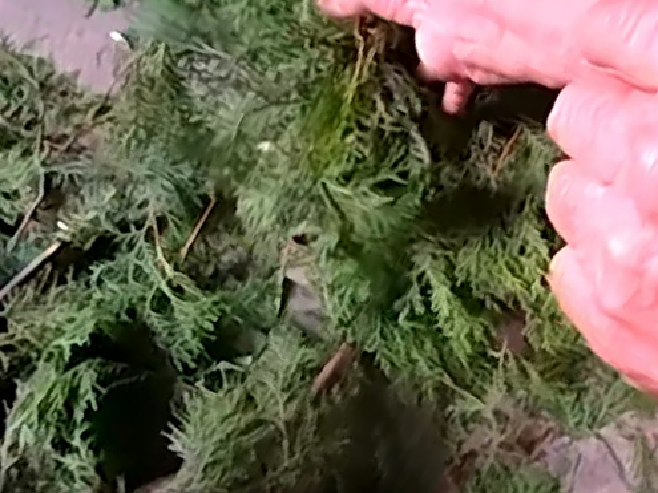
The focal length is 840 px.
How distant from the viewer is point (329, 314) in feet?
2.056

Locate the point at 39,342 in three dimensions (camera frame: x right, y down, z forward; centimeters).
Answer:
(-19.2, 6.3, 56.9)

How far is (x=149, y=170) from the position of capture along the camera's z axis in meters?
0.648

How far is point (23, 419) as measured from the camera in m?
0.525

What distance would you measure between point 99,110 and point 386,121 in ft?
0.891

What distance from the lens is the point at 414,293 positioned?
0.604 m

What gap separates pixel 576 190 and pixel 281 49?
0.363m

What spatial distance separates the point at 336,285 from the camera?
0.620 m

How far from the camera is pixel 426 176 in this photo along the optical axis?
1.677 ft

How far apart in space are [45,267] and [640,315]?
0.540 meters

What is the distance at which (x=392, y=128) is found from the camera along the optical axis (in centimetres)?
52.9

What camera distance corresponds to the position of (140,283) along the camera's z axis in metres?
0.624

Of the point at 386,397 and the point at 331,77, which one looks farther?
the point at 386,397

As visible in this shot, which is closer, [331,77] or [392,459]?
[331,77]

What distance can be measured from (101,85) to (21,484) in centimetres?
32.9

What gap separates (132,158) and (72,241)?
0.077 meters

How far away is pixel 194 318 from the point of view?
0.607 meters

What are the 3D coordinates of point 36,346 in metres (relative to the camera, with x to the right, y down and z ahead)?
(-0.193, 0.066, 0.567)

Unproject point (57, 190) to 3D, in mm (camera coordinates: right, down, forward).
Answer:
(-210, -44, 658)

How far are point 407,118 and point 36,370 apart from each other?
0.286 m

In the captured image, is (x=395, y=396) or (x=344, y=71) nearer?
(x=344, y=71)
